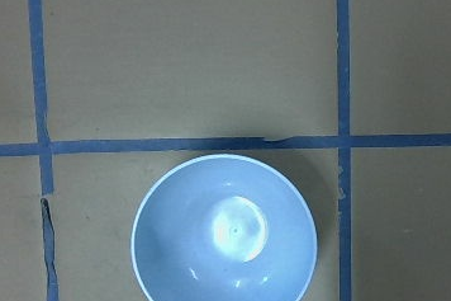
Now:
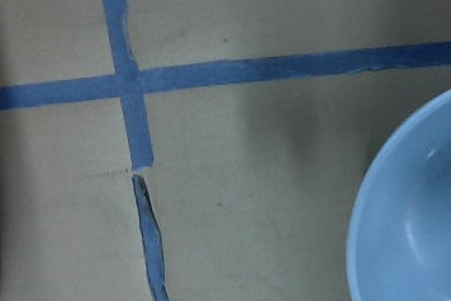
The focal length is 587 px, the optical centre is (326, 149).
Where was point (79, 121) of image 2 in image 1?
[15, 166]
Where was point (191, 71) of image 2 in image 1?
[78, 144]
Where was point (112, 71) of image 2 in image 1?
[36, 141]
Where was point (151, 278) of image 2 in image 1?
[46, 258]
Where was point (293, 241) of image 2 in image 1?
[128, 243]
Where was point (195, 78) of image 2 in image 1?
[80, 147]
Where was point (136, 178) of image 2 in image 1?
[43, 200]
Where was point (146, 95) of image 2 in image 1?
[53, 155]
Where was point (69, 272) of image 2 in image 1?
[1, 251]
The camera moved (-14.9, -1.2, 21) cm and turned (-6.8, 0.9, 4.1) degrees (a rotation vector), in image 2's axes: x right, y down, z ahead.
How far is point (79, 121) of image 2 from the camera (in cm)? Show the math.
In image 1: (15, 166)
Lens distortion: small
Corrected for the turn = (15, 166) rotated by (6.8, -0.9, -4.1) degrees = (2, 119)
Parallax in x = 2 - 79 = -77 px
Pixels from centre = 2 - 326 = -324 px
Depth = (focal length * move right - pixels from centre * move ahead) / parallax = (587 * (-14.9) - (-324) * 21) / (-77) = (-8746.3 - (-6804)) / (-77) = -1942.3 / (-77) = 25.2 cm
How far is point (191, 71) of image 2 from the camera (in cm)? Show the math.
In image 1: (78, 144)
Lens distortion: small
Corrected for the turn = (78, 144) rotated by (6.8, -0.9, -4.1) degrees = (63, 92)
Parallax in x = 63 - 191 = -128 px
Pixels from centre = 63 - 326 = -263 px
Depth = (focal length * move right - pixels from centre * move ahead) / parallax = (587 * (-14.9) - (-263) * 21) / (-128) = (-8746.3 - (-5523)) / (-128) = -3223.3 / (-128) = 25.2 cm
